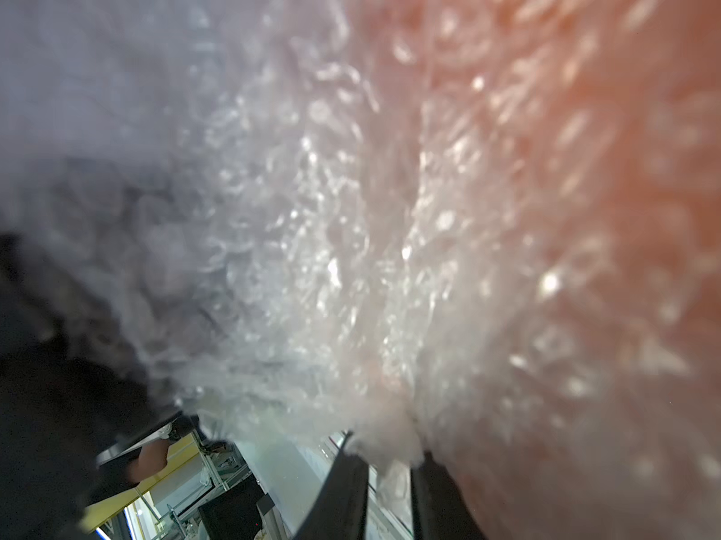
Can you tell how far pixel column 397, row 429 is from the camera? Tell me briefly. Seen from the camera, pixel column 397, row 429 lies at a depth of 0.085m.
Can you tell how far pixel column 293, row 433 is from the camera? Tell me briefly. Seen from the camera, pixel column 293, row 433 lies at a depth of 0.099m.
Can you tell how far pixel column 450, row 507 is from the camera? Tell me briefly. Seen from the camera, pixel column 450, row 507 lies at a depth of 0.061m.
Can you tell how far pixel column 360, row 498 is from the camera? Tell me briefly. Seen from the camera, pixel column 360, row 498 lies at a depth of 0.066m.
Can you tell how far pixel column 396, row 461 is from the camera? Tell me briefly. Seen from the camera, pixel column 396, row 461 lies at a depth of 0.082m.
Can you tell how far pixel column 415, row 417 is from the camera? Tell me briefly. Seen from the camera, pixel column 415, row 417 lies at a depth of 0.089m.
